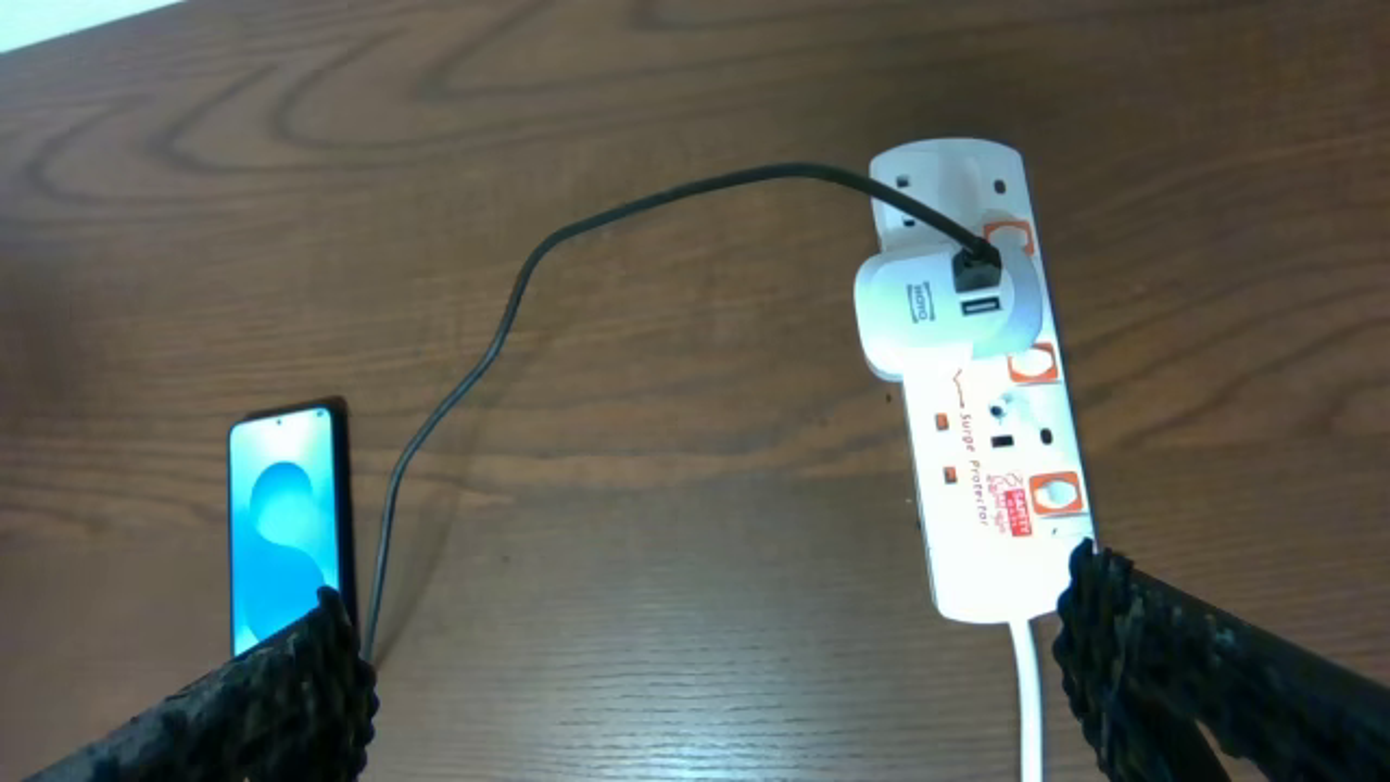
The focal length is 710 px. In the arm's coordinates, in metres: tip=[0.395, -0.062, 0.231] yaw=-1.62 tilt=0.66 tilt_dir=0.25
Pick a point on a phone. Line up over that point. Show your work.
Phone: at (287, 444)
Where the gripper would land: (806, 563)
Offset right in the picture: about -0.283 m
Offset up in the picture: about 0.059 m
Picture right, in the arm's axes = (cos(yaw), sin(yaw)) = (cos(-1.62), sin(-1.62)) = (-0.049, -0.999)
Picture up, in the arm's axes = (-sin(yaw), cos(yaw)) = (0.999, -0.049)
Move = offset right * picture right + offset up * picture up = -0.283 * (-0.049, -0.999) + 0.059 * (0.999, -0.049) = (0.073, 0.280) m
Target = tip + move = (0.395, -0.062) + (0.073, 0.280) = (0.468, 0.218) m
Distance to move = sqrt(0.073^2 + 0.280^2) = 0.289 m
Lined up already (within 0.02 m)? 0.289 >= 0.02, so no
